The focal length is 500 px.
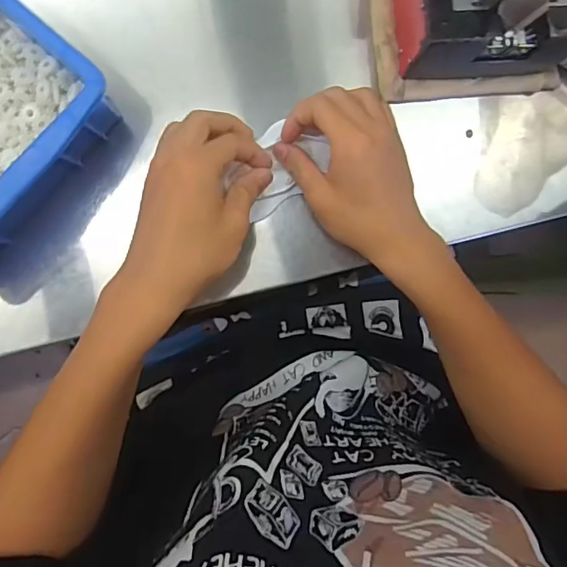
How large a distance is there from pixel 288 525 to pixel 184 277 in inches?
5.86

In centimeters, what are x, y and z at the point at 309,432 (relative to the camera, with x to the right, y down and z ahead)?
(1.9, 10.1, 39.0)

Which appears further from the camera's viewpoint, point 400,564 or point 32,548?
point 32,548

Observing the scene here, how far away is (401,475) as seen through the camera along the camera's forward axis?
1.161 feet

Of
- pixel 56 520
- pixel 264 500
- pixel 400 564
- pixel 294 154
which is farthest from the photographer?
pixel 294 154

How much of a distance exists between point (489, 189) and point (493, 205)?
0.065 ft

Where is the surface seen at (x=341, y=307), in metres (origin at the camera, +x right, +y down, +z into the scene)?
(0.063, 0.019, 0.561)

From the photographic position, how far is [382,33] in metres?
0.39

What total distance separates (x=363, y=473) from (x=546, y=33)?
0.33m

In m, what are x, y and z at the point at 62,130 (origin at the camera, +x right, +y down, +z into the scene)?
(-0.145, -0.103, 0.320)

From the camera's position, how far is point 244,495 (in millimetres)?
307

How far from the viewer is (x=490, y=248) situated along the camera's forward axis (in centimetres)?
98.1

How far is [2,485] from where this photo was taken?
0.35 metres

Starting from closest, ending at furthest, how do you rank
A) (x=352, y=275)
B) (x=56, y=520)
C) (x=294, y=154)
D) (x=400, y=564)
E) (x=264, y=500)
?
(x=400, y=564)
(x=264, y=500)
(x=56, y=520)
(x=294, y=154)
(x=352, y=275)

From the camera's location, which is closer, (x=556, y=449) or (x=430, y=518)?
(x=430, y=518)

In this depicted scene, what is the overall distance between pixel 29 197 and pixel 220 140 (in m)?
0.16

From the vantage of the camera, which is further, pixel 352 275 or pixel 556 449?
pixel 352 275

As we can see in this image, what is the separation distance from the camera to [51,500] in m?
0.34

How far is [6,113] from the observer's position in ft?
1.20

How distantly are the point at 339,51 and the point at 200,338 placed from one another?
420 mm

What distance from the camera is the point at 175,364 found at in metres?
0.55

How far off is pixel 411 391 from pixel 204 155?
0.28m

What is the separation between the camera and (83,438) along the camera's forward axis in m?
0.34
